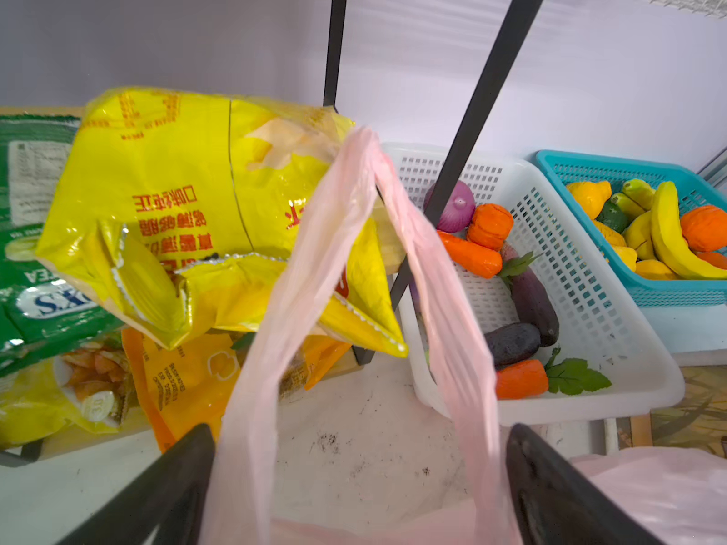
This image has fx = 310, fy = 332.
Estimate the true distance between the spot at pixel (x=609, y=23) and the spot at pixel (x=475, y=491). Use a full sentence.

Taking depth into account, the spot at pixel (x=609, y=23) and the spot at pixel (x=475, y=491) are 52.7 centimeters apart.

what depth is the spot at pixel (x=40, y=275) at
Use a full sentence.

Measured from the camera, the spot at pixel (x=40, y=275) is 13.5 centimeters away.

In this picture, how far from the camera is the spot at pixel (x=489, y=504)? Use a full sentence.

The distance from the camera to the spot at pixel (x=489, y=504) is 8.3 centimeters.

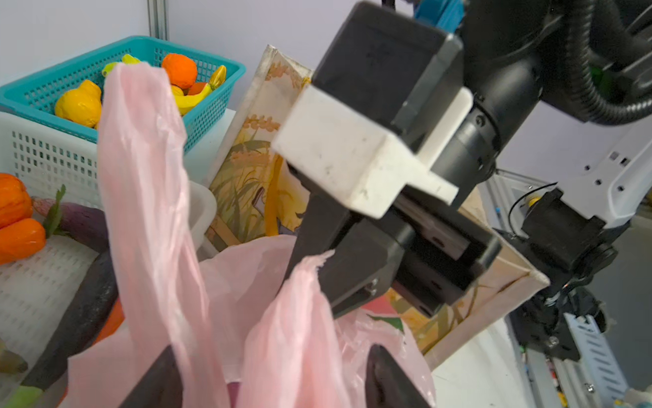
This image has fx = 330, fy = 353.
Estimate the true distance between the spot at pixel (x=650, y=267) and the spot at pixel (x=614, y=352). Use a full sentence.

Taking depth into account, the spot at pixel (x=650, y=267) and the spot at pixel (x=614, y=352) are 25.0 centimeters apart.

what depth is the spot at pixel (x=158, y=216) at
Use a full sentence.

Measured from the camera, the spot at pixel (x=158, y=216) is 8.5 centimeters away.

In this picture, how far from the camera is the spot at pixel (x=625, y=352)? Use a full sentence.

The distance from the camera to the spot at pixel (x=625, y=352) is 51.2 centimeters.

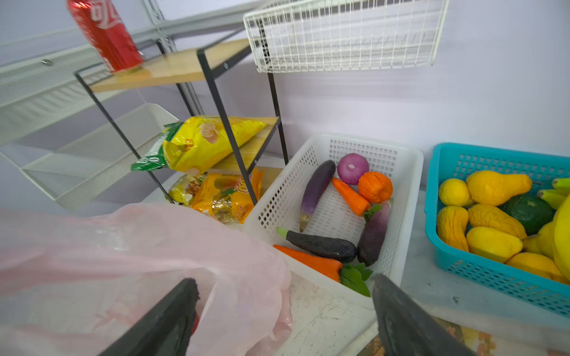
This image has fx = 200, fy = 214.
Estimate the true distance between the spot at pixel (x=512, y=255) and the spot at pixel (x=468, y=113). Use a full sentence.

Taking depth into account, the spot at pixel (x=512, y=255) and the spot at pixel (x=468, y=113) are 24.0 centimeters apart.

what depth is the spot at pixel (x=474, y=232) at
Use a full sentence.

Measured from the camera, the spot at pixel (x=474, y=232) is 34.3 centimeters away.

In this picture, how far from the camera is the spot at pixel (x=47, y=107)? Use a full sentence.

The distance from the camera to the spot at pixel (x=47, y=107) is 38.6 centimeters.

